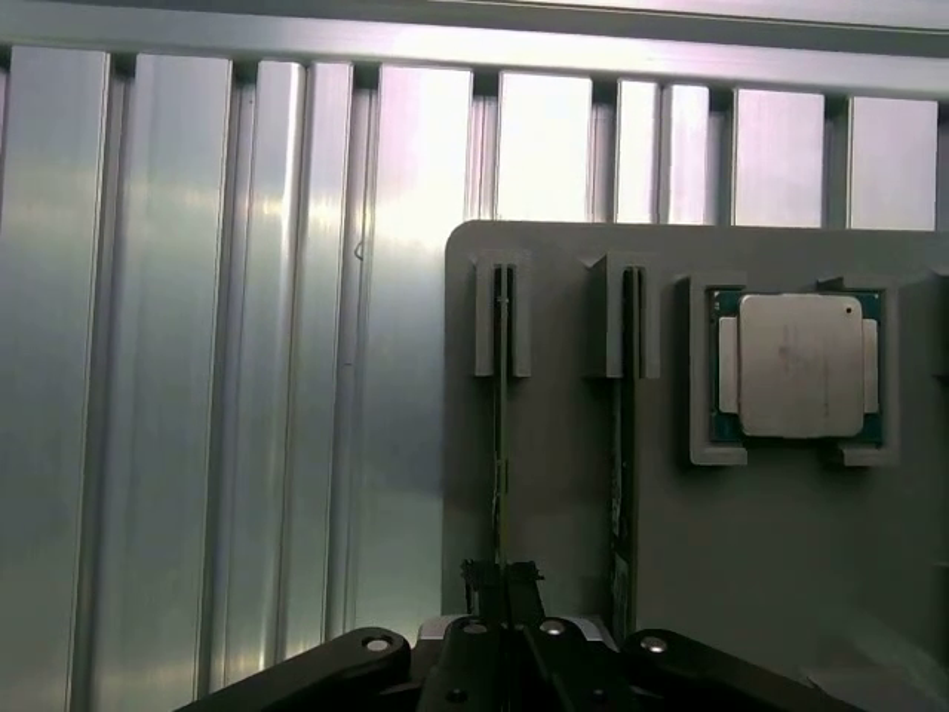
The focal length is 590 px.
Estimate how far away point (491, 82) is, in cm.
19.6
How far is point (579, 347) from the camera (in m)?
0.182
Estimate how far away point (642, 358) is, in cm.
16.1
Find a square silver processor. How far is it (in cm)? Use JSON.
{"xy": [802, 364], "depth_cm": 17.1}
